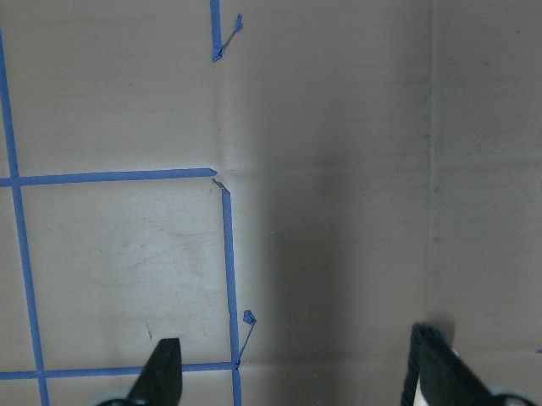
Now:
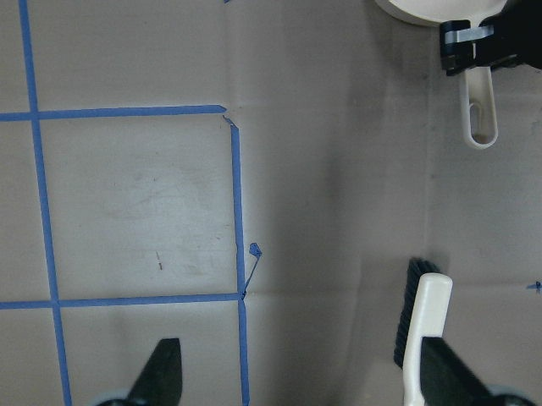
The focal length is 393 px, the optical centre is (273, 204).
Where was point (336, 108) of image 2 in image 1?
[333, 170]
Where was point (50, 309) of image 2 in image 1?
[35, 381]
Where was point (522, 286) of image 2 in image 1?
[531, 350]
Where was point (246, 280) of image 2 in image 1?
[240, 349]
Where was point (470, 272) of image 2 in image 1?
[477, 337]
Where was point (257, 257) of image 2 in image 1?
[252, 325]
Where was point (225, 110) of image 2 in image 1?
[216, 173]
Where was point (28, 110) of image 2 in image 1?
[8, 176]
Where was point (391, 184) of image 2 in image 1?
[392, 248]
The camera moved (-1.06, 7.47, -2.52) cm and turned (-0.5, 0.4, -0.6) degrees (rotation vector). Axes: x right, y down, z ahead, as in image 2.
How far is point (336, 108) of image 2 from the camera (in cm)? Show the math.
Same point in image 1: (333, 170)
Lens distortion: small
Without the rotation = (333, 170) rotated by (0.5, -0.4, 0.6) degrees = (331, 167)
Disparity in y = 167 − 108 = 59 px
Pixels from centre = 167 − 204 = -37 px
Depth = (focal length × move down − pixels from centre × move ahead) ÷ disparity = (393 × 7.47 − (-37) × (-2.52)) ÷ 59 = (2935.71 − 93.24) ÷ 59 = 2842.47 ÷ 59 = 48.2 cm
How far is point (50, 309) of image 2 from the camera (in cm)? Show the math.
Same point in image 1: (35, 381)
Lens distortion: small
Without the rotation = (35, 381) rotated by (0.5, -0.4, 0.6) degrees = (30, 375)
Disparity in y = 375 − 309 = 66 px
Pixels from centre = 375 − 204 = 171 px
Depth = (focal length × move down − pixels from centre × move ahead) ÷ disparity = (393 × 7.47 − 171 × (-2.52)) ÷ 66 = (2935.71 − (-430.92)) ÷ 66 = 3366.63 ÷ 66 = 51.0 cm
